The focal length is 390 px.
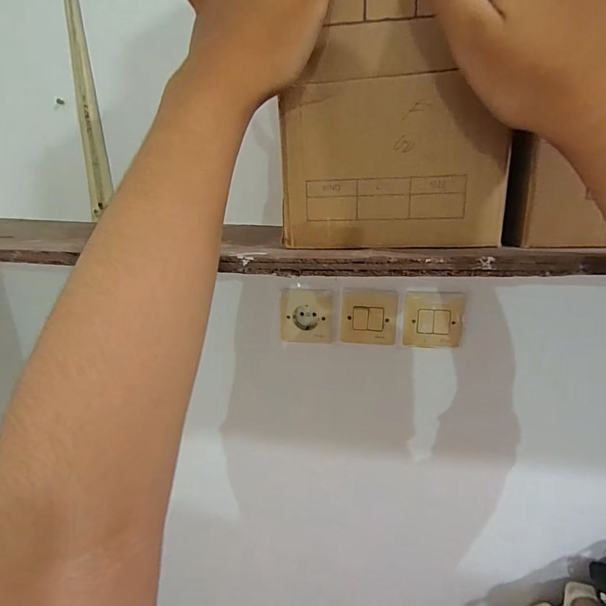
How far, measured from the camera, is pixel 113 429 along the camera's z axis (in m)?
0.148

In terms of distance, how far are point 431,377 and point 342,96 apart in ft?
1.411

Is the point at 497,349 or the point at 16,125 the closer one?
the point at 497,349

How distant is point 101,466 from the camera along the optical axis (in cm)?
14.5

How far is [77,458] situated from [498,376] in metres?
0.532

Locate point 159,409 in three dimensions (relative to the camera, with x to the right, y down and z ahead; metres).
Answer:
(-0.062, 0.046, 0.167)

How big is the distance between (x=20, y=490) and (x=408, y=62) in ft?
0.891

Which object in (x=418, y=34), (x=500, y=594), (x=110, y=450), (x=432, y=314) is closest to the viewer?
(x=110, y=450)

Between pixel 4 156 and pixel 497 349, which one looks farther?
pixel 4 156

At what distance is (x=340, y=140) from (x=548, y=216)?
0.134 metres

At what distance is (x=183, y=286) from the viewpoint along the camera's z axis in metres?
0.175

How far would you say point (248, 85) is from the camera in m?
0.196

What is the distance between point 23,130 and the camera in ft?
2.282

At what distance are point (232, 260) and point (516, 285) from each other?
16.76 inches

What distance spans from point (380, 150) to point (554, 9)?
0.098 m

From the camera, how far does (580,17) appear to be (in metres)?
0.159

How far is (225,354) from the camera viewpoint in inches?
24.45

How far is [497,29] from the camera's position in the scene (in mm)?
170

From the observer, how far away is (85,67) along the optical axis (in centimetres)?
52.8

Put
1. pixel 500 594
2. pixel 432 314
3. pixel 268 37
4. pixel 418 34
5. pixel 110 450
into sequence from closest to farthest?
pixel 110 450 → pixel 268 37 → pixel 418 34 → pixel 432 314 → pixel 500 594

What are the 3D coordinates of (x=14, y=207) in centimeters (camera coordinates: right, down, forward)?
(-53.7, -17.8, 73.3)

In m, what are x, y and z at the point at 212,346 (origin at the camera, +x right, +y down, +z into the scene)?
(-0.142, 0.068, 0.605)
